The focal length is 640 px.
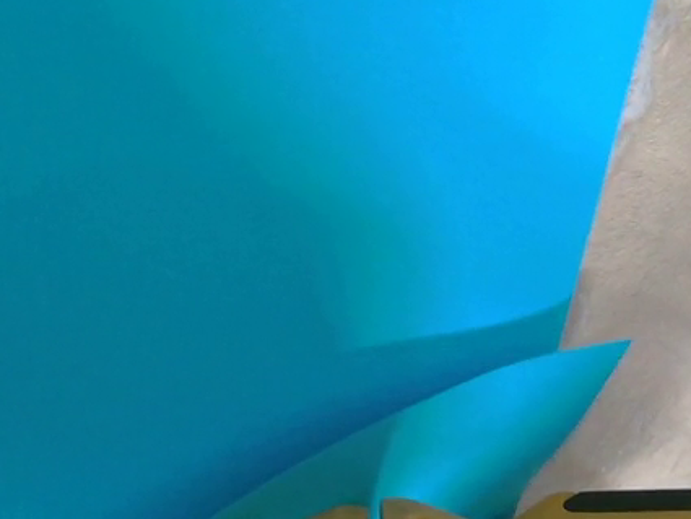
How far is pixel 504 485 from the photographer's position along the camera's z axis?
11.9 centimetres

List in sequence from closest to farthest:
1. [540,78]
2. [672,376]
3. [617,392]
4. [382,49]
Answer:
[382,49] < [540,78] < [617,392] < [672,376]

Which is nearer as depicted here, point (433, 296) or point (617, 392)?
point (433, 296)

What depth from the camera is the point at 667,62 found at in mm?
108

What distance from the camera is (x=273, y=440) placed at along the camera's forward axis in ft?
0.254

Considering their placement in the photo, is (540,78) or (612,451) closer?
(540,78)

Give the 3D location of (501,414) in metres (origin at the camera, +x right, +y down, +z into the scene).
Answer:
(0.026, 0.026, 0.103)

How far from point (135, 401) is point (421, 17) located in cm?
5.0

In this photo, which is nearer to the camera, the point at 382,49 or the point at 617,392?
the point at 382,49

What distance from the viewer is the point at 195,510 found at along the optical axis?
7.4 cm

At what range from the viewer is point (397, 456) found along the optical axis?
0.293 feet

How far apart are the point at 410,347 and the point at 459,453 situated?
2.4 centimetres

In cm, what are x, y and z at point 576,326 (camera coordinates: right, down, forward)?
(4.6, 1.3, 12.3)

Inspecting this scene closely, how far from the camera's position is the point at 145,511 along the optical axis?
0.227 ft

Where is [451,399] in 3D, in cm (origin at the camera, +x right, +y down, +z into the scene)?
(1.6, 2.1, 9.2)

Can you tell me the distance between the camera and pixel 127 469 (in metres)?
0.065

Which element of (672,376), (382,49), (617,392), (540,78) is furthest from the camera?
(672,376)

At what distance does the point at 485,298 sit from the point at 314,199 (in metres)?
0.039

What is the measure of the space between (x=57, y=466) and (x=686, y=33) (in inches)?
4.53

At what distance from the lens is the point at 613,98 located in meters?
0.101

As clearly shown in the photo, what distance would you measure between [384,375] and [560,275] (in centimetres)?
4.2

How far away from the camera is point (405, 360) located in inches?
3.51
